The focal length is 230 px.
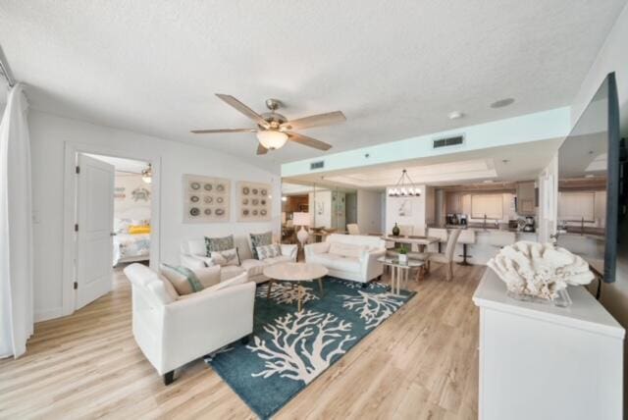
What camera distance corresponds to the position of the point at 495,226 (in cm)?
628

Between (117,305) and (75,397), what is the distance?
190cm

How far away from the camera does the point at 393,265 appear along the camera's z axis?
12.1 feet

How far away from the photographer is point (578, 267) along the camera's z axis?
97 cm

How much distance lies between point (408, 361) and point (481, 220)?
20.9 ft

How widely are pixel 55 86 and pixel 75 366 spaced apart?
8.59ft

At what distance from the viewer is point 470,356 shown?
2.12m

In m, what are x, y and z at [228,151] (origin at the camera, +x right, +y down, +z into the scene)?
(-1.72, -1.17, 4.52)

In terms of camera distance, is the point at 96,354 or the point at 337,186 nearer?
the point at 96,354

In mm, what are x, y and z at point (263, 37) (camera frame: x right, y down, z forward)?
(-342, -1165, 1524)

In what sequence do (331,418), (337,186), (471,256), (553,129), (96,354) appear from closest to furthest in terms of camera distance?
(331,418)
(96,354)
(553,129)
(471,256)
(337,186)

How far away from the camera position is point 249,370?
190cm

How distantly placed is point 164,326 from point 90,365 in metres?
1.00

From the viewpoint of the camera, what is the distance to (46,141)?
2844 mm

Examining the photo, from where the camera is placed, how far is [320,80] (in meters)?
2.03

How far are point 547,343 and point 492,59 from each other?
1.90m

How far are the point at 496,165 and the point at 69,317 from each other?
6.82m

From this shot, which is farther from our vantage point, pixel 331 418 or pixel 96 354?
pixel 96 354

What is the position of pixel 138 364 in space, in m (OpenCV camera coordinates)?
(-1.55, 1.36, 1.99)

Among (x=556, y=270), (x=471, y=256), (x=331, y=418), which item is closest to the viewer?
(x=556, y=270)

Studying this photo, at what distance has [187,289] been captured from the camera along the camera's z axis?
2059mm

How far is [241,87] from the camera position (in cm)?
214

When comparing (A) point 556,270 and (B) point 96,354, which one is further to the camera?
(B) point 96,354
